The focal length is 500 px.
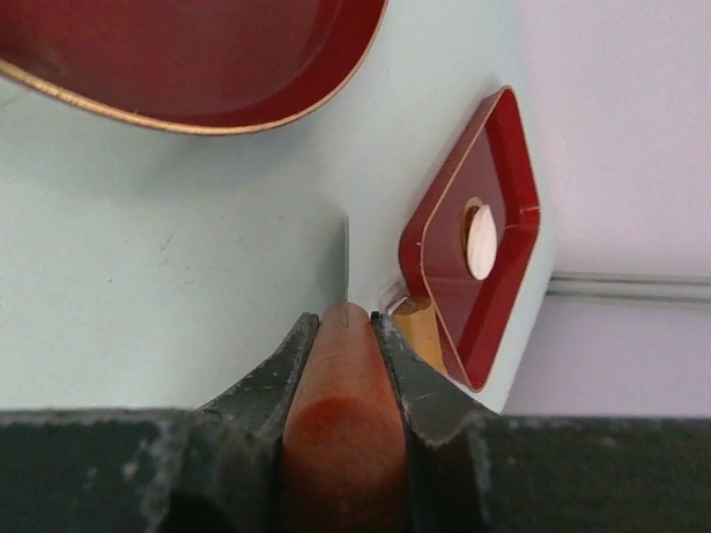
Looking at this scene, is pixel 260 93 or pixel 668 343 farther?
pixel 668 343

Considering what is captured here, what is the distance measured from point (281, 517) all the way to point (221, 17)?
0.205 meters

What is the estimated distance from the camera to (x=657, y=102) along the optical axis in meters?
0.504

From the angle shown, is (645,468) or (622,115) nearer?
(645,468)

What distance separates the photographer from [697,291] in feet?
1.937

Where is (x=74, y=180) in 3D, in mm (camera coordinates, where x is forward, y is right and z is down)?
(164, -94, -29)

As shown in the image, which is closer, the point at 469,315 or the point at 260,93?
the point at 260,93

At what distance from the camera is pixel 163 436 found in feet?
0.109

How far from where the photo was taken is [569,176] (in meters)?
0.597

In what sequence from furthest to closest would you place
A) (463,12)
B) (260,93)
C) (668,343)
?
(668,343) → (463,12) → (260,93)

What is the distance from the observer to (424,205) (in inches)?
13.73

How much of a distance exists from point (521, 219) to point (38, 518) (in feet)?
1.742

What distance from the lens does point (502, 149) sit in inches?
18.90

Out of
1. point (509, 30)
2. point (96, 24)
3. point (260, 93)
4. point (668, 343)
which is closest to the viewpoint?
point (96, 24)

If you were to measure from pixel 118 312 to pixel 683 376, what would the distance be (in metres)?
0.561

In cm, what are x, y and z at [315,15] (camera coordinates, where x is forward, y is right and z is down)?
(25.5, -2.1, -12.9)

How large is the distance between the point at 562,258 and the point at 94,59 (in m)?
0.632

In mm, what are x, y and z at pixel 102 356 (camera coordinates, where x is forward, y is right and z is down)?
(173, -89, 32)

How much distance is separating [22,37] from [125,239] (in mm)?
70

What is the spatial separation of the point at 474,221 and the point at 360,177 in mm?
156

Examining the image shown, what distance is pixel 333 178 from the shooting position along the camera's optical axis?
277mm

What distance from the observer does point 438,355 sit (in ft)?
1.047

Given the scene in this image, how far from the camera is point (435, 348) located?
12.39 inches
